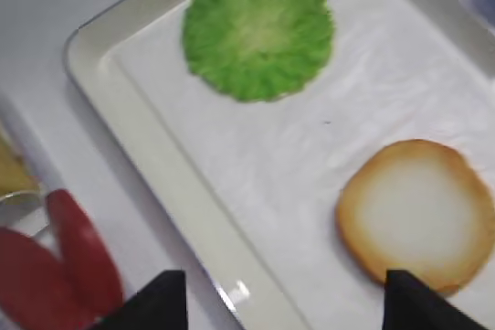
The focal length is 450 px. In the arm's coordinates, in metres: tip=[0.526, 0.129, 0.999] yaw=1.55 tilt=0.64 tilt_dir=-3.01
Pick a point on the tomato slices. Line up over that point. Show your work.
Tomato slices: at (55, 278)
Spot straight below the gripper: (313, 310)
Error right in the image ≈ -0.155 m
Error up in the image ≈ 0.021 m
Image right, in the arm's axes = (cos(yaw), sin(yaw)) = (cos(1.55), sin(1.55)) = (0.021, 1.000)
Image up, in the arm's axes = (-sin(yaw), cos(yaw)) = (-1.000, 0.021)
Move = error right * image right + error up * image up = -0.155 * (0.021, 1.000) + 0.021 * (-1.000, 0.021) = (-0.024, -0.155) m
Target = tip + move = (0.526, 0.129) + (-0.024, -0.155) = (0.502, -0.026) m
Length of the move = sqrt((-0.024)^2 + (-0.155)^2) = 0.157 m
Lined up before moving (within 0.02 m)? 0.157 >= 0.02, so no
